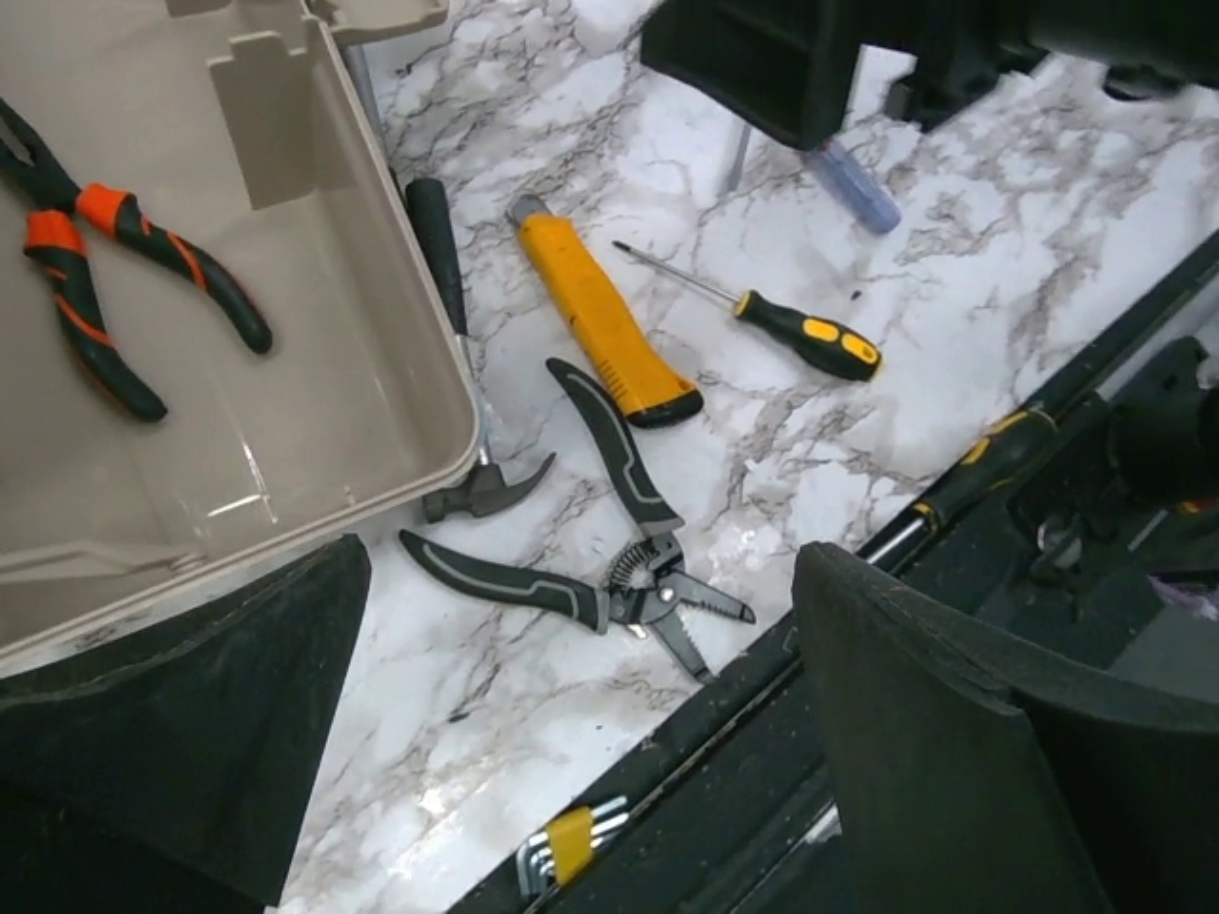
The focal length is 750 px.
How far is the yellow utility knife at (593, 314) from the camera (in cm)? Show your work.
True size ≈ 13.7 cm
Edges: (512, 208), (675, 422)
Size in the image = √((675 - 512)² + (422 - 208)²) = 269 px
Distance from the camera = focal length · true size / size in the image = 750 · 13.7 / 269 = 38.2 cm
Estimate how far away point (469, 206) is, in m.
0.376
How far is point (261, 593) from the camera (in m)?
0.111
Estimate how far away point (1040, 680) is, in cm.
7.8
